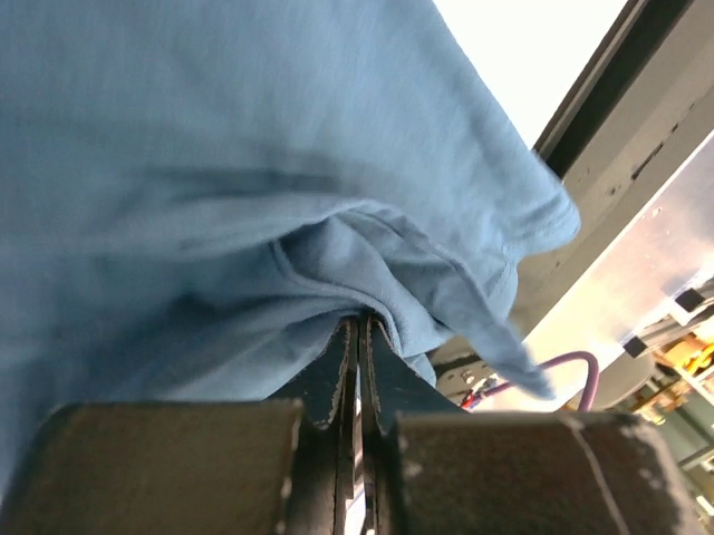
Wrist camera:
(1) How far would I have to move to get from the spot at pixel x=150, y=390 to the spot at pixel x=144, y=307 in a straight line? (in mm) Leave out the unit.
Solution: 28
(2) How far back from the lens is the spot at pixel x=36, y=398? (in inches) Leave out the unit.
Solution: 5.6
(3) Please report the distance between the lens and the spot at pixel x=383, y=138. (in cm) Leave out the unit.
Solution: 14.2
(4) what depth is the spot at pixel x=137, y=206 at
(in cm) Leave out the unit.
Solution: 11.6
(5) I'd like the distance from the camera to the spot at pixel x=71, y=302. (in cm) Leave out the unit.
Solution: 13.0
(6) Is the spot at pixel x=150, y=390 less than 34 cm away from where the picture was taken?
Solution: yep
